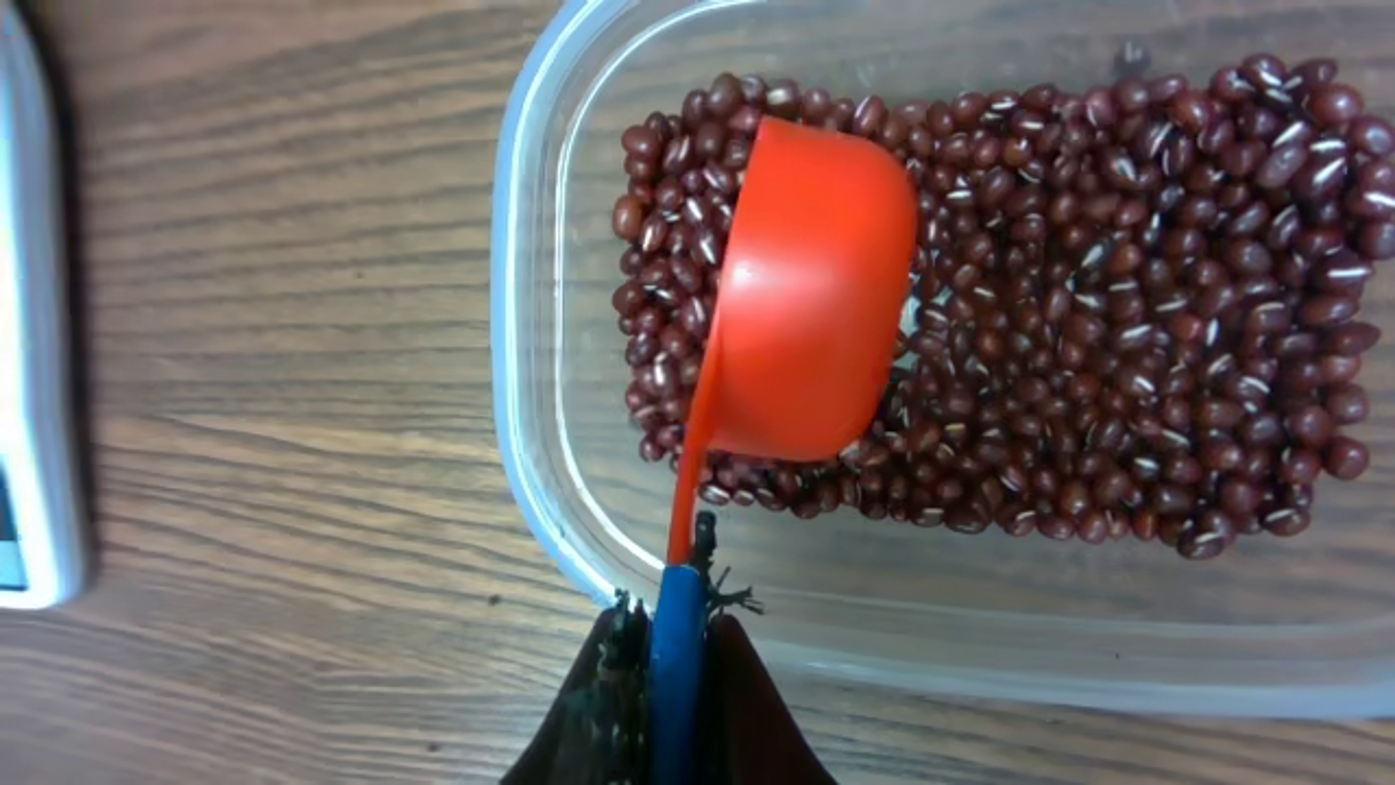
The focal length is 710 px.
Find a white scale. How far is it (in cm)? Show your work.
Position in the image: (40, 489)
Opposite edges: (43, 81), (43, 607)
Size in pixels = 607 - 81 = 526 px
Real size ≈ 16.2 cm
Distance from the camera = focal length · real size / size in pixels = 710 · 16.2 / 526 = 21.9 cm
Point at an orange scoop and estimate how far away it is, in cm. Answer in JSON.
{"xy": [820, 247], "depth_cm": 11.0}
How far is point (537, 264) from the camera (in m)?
0.191
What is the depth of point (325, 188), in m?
0.206
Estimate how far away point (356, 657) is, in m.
0.213
